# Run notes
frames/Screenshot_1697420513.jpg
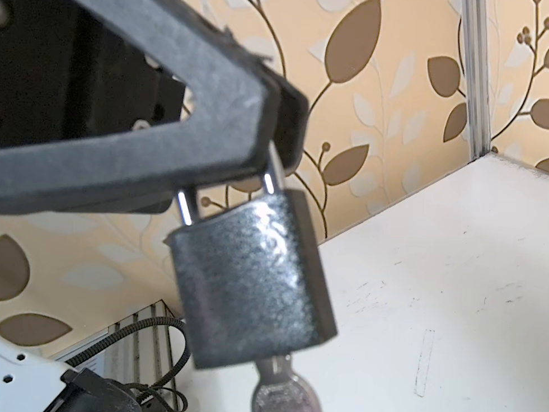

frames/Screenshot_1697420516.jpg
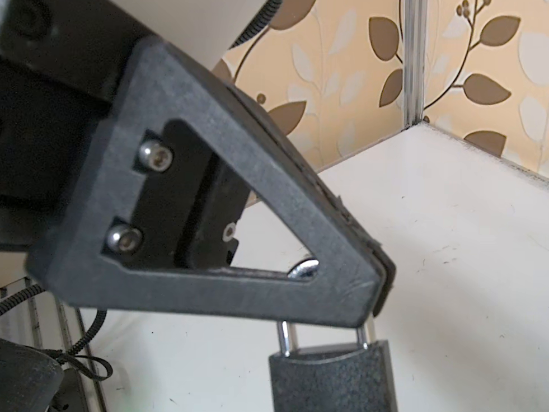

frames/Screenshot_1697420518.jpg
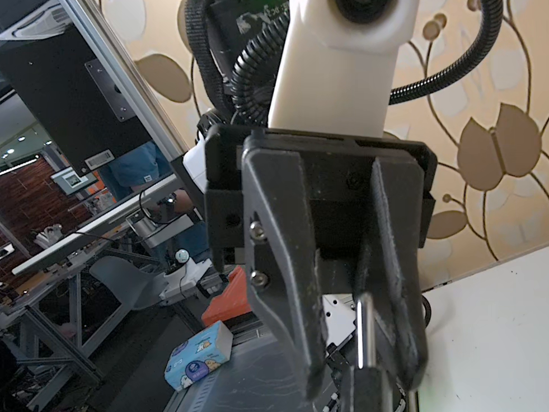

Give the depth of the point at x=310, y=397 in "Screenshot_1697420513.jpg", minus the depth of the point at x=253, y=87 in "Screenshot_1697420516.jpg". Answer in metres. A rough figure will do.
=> -0.62 meters
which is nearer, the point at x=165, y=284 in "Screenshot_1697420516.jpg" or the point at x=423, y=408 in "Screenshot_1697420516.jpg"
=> The point at x=165, y=284 in "Screenshot_1697420516.jpg"
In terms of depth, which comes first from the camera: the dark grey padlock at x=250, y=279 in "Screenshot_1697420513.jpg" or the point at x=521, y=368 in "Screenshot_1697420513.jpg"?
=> The dark grey padlock at x=250, y=279 in "Screenshot_1697420513.jpg"
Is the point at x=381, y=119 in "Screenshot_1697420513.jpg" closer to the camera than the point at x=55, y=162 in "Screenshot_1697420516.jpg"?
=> Nope
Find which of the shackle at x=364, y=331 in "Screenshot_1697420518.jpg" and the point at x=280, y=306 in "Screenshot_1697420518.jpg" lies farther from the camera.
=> The point at x=280, y=306 in "Screenshot_1697420518.jpg"
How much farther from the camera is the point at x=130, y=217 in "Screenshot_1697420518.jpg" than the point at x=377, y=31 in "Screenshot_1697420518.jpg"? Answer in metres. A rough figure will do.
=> Approximately 0.81 meters
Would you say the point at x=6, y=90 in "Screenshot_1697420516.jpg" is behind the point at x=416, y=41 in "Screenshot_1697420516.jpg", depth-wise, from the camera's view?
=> Nope
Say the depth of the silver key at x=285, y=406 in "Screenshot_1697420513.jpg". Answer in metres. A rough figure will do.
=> Approximately 0.08 meters
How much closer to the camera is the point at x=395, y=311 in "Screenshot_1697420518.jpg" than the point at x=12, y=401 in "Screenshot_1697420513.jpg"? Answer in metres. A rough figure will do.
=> 0.24 meters
